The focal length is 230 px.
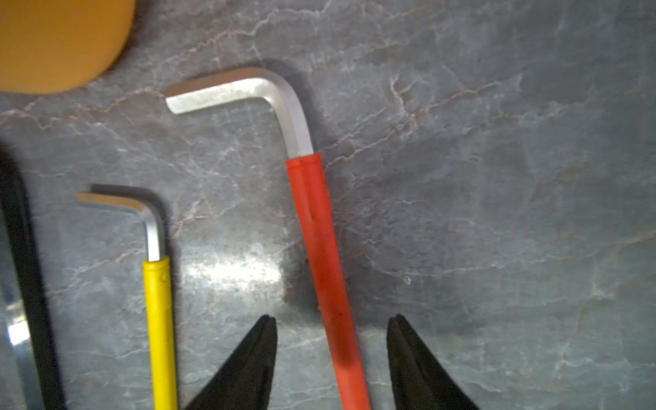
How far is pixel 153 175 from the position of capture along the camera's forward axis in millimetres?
101

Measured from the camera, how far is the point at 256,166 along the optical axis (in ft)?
0.325

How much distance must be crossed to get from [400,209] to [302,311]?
0.065 m

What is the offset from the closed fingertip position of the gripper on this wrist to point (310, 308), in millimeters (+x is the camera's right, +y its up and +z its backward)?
(-9, 2, -16)

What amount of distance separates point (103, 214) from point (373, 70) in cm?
13.3

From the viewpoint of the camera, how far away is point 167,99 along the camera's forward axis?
0.090 meters

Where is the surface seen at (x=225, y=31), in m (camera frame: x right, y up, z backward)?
(-0.040, 0.062, -0.089)

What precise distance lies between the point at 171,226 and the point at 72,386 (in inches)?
4.15

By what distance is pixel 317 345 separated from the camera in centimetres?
11.5

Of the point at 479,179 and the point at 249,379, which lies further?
the point at 479,179

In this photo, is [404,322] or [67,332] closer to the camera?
[404,322]

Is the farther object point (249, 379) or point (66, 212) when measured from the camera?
point (66, 212)

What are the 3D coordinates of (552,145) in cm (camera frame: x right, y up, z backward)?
(9.4, 2.2, -9.5)

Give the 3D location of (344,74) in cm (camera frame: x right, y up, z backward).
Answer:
(0.7, 4.7, -9.2)

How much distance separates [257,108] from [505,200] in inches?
4.40

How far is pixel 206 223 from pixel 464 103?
0.120 m

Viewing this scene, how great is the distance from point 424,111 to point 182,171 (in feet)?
0.345

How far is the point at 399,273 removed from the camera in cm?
10.7

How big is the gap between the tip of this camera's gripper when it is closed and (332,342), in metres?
0.009

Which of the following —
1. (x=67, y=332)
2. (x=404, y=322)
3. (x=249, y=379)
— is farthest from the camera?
(x=67, y=332)

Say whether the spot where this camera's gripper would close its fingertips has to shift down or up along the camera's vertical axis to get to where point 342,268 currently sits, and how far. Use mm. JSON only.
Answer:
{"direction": "up", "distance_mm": 21}

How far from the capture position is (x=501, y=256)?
0.105 metres

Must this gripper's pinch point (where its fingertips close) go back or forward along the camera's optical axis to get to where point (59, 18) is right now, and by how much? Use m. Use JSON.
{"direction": "back", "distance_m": 0.032}

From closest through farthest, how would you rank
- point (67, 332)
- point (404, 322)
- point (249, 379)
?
point (249, 379) < point (404, 322) < point (67, 332)

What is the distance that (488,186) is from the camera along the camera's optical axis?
0.099 metres

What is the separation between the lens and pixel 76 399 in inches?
4.88

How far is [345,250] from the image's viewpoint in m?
0.105
